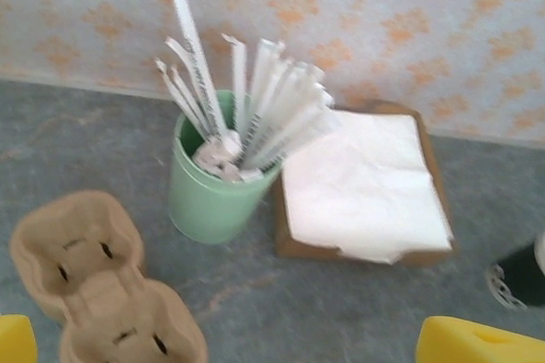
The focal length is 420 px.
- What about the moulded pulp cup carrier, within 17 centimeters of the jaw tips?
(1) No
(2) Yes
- 1
